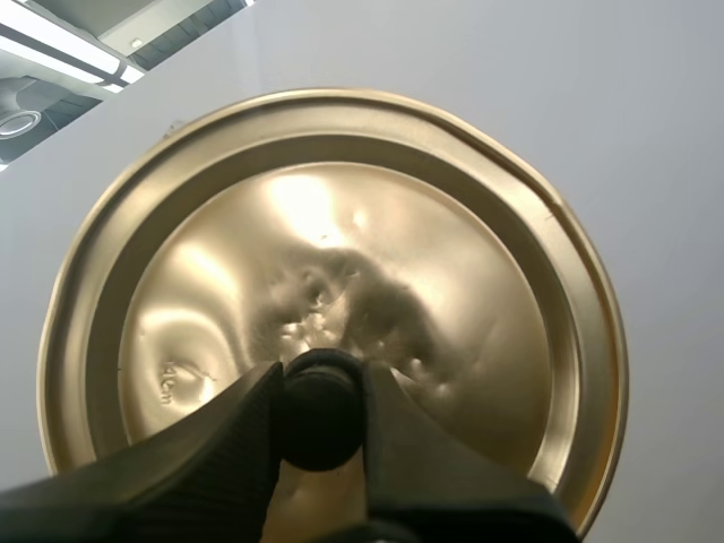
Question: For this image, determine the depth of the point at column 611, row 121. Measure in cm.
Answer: 32

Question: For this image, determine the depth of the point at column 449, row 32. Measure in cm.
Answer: 33

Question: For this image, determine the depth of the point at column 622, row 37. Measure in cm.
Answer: 32

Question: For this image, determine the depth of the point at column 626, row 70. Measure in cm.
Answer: 32

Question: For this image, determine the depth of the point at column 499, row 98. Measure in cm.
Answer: 32

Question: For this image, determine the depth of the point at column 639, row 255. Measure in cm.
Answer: 33

